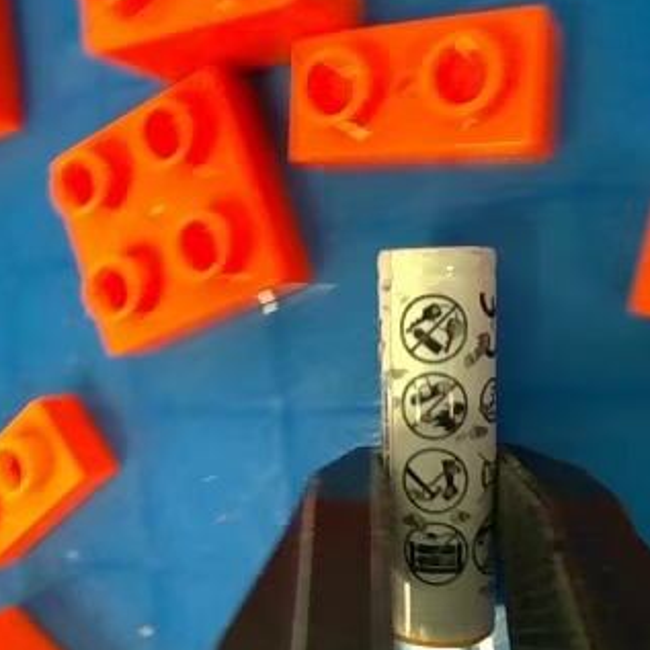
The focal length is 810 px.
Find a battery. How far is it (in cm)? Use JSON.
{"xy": [439, 439], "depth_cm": 9.4}
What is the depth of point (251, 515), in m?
0.126
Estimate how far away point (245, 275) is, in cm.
11.2
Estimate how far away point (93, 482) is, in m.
0.135
